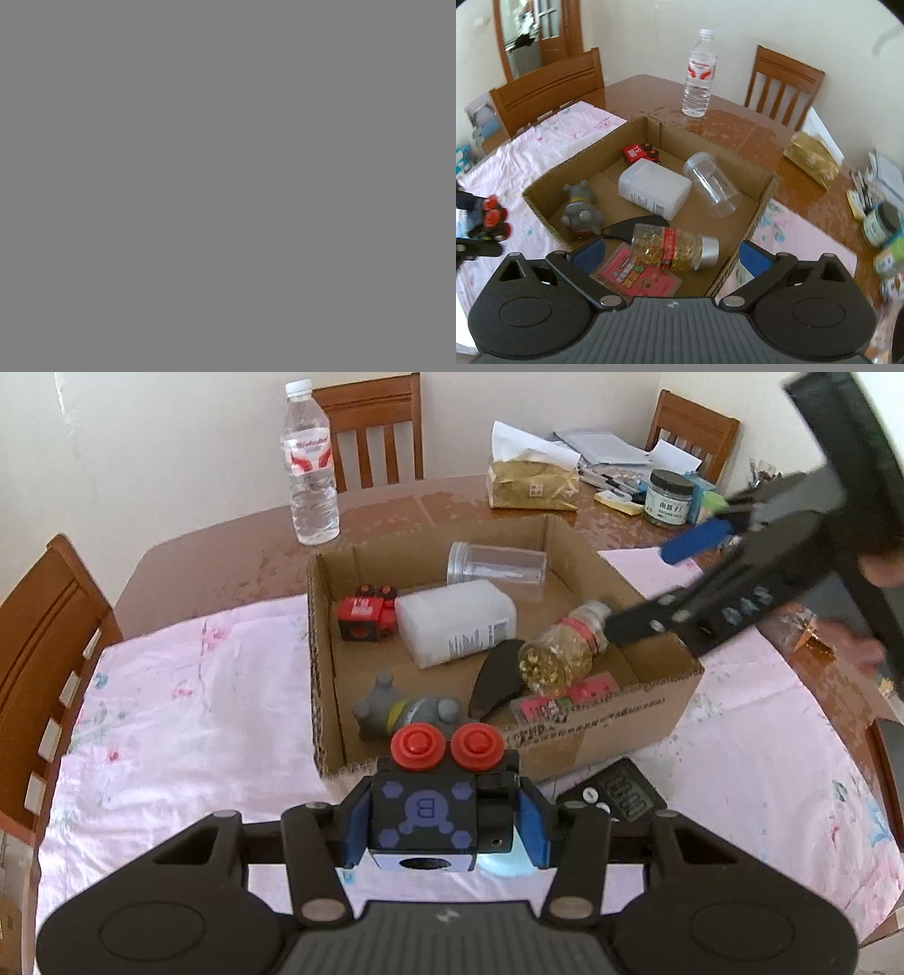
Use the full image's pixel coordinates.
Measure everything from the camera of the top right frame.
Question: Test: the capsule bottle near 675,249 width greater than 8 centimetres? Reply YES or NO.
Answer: NO

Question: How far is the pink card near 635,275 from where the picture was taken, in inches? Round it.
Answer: 9 inches

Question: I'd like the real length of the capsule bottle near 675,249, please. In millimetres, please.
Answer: 92 millimetres

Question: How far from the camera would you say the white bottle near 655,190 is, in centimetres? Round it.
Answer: 26 centimetres

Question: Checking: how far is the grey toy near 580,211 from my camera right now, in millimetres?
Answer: 240 millimetres

